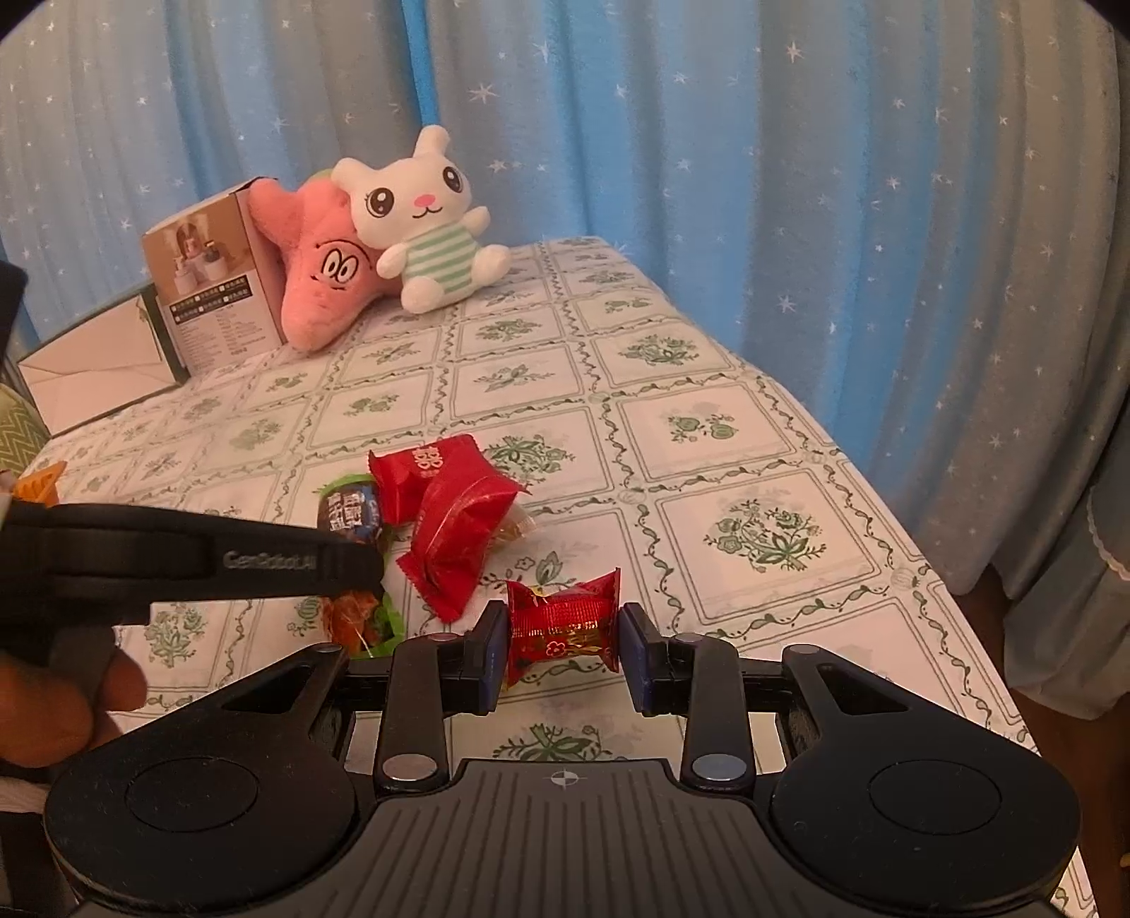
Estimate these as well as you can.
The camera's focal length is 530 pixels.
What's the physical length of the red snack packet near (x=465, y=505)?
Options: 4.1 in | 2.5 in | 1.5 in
2.5 in
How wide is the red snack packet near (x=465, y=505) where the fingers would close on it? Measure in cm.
3.2 cm
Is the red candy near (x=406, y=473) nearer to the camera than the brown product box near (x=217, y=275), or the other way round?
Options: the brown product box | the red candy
the red candy
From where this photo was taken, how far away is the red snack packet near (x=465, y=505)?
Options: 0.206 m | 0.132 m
0.206 m
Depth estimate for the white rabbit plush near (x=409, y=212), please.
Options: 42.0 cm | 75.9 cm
42.0 cm
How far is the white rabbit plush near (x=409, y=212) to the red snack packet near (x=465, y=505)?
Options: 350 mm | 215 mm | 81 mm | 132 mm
350 mm
